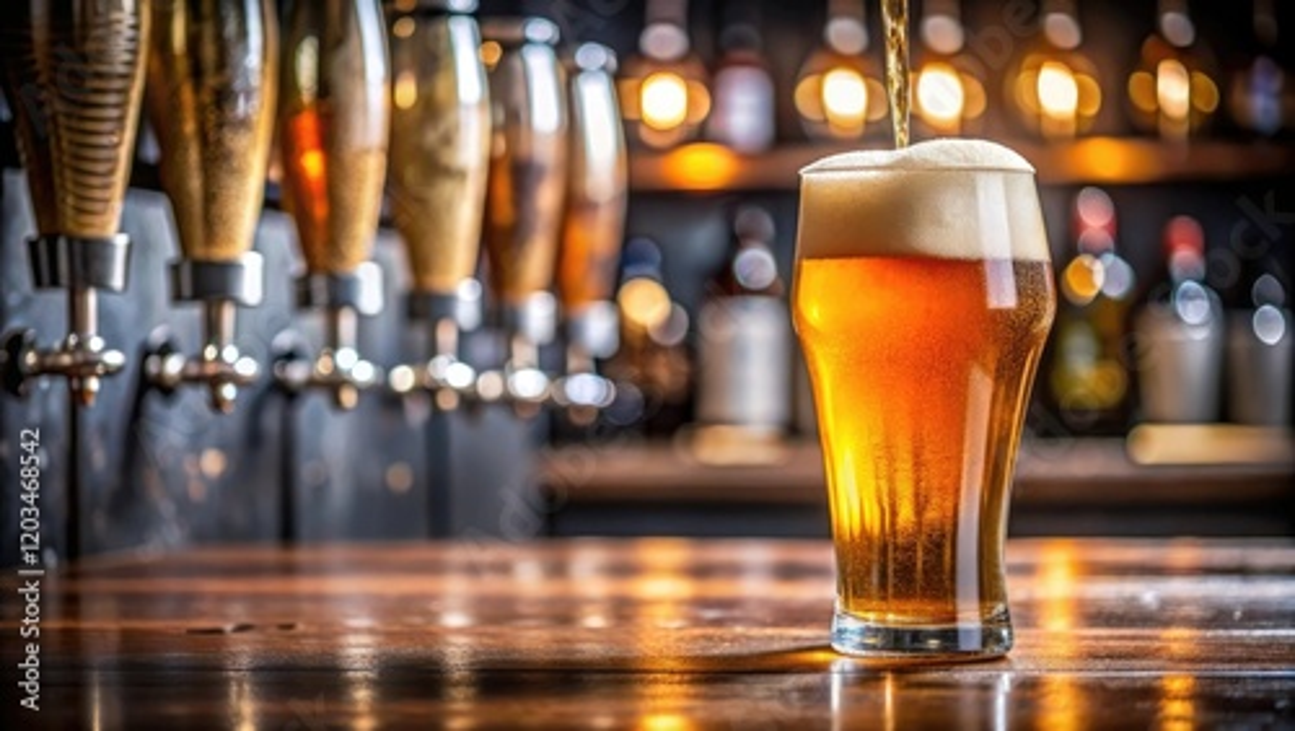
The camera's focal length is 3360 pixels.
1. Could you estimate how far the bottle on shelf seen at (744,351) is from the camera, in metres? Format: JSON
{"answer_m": 3.372}
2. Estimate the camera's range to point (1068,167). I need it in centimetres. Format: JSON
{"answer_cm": 338.2}
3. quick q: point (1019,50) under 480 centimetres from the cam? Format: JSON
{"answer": true}
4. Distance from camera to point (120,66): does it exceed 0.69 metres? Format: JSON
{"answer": true}
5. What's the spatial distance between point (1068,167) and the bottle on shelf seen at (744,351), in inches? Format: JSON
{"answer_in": 14.8}
